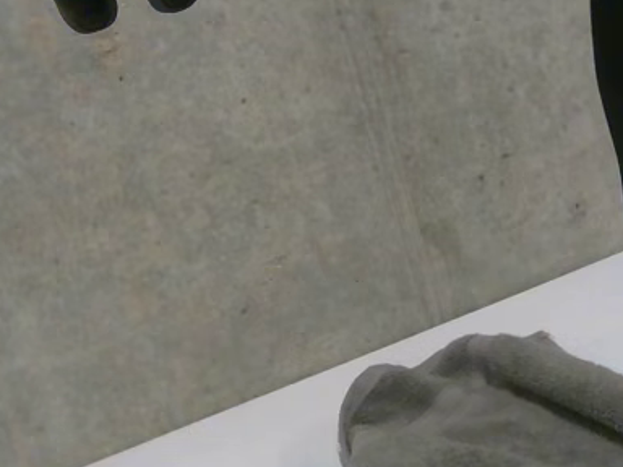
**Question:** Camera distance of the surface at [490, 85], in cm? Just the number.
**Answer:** 71.9

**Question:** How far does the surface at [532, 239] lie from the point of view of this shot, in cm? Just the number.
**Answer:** 76.3

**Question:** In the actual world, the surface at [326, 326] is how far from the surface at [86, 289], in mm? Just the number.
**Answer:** 261

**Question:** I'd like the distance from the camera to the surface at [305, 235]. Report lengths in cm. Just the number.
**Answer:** 71.5

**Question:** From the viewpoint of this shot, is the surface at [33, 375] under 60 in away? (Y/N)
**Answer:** Y

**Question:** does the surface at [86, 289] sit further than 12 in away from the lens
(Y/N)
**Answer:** Y

